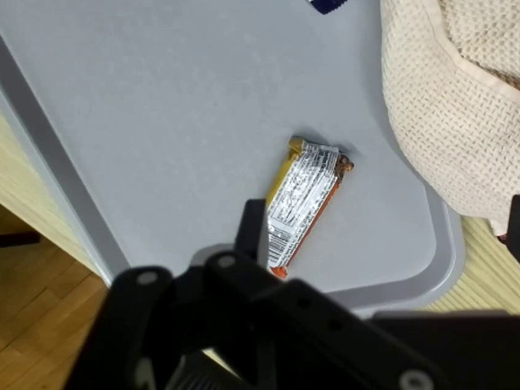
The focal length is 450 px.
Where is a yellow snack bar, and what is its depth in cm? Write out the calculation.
Position in the image: (304, 203)
Edges: (270, 189), (317, 217)
Apparent size = √((317 - 270)² + (217 - 189)²) = 55 px
True size ≈ 4.1 cm
Distance = focal length · true size / apparent size = 450 · 4.1 / 55 = 33.5 cm
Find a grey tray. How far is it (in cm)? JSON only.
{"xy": [183, 101], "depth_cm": 33.0}
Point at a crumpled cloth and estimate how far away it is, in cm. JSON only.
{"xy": [490, 126], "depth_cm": 28.2}
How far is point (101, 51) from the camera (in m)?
0.32
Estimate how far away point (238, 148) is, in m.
0.34
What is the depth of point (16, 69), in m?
0.33
